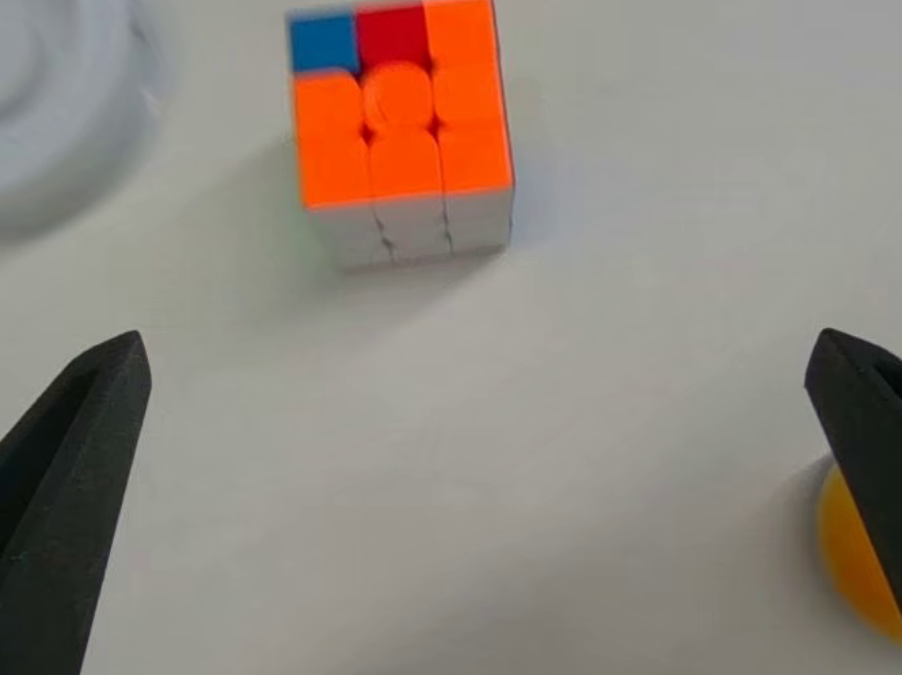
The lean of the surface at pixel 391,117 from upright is 87°.
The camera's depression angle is 77°.
